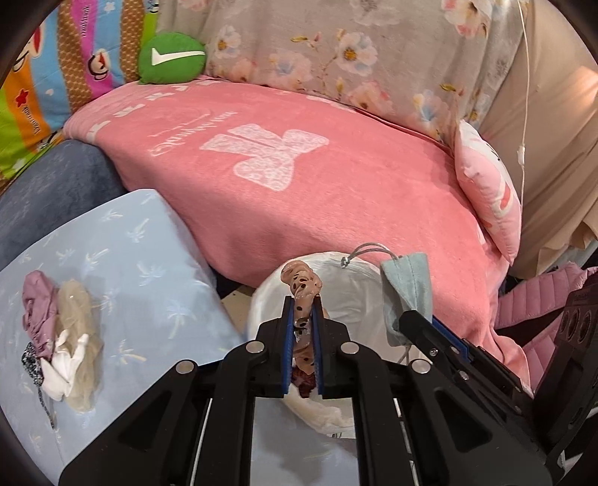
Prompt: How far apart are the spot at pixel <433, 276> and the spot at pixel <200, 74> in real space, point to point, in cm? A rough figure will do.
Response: about 127 cm

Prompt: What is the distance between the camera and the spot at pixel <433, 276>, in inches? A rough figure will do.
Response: about 13 in

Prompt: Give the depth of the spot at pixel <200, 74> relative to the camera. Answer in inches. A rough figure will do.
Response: about 33 in

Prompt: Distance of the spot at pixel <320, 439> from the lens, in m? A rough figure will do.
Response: about 0.19 m

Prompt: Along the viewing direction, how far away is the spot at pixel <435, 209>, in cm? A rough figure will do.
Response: about 46 cm

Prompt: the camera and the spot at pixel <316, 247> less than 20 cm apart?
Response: nope

